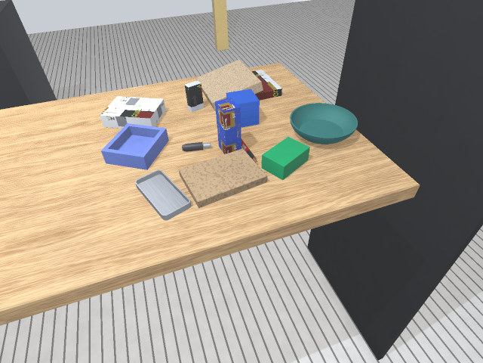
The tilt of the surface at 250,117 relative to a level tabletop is 90°.
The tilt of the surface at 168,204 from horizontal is 0°.
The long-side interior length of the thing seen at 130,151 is 71 millimetres.
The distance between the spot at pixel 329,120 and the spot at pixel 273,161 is 194 millimetres.
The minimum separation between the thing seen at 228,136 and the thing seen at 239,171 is 6 millimetres.
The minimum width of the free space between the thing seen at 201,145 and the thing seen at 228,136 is 14 millimetres.
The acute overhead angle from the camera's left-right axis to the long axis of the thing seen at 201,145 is 9°.
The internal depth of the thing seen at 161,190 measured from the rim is 8 millimetres.
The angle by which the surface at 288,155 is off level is 0°.
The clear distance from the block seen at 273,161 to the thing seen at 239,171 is 10 millimetres.
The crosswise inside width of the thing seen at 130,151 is 62 millimetres.
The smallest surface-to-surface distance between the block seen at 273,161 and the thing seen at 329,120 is 23 millimetres.
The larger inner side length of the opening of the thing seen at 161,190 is 93 millimetres.
